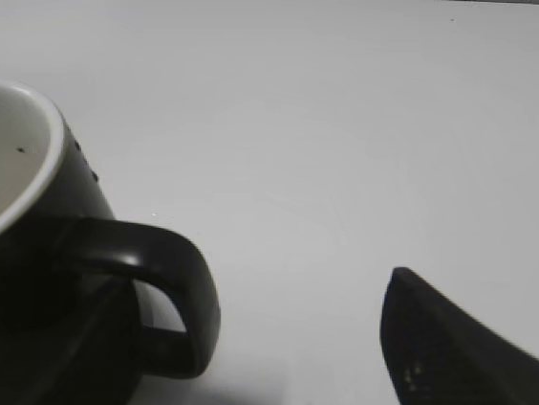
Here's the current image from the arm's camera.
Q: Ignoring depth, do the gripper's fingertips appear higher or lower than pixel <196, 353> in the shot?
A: Higher.
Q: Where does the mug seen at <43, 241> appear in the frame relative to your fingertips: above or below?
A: Above.
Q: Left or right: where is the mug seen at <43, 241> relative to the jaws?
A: Left.
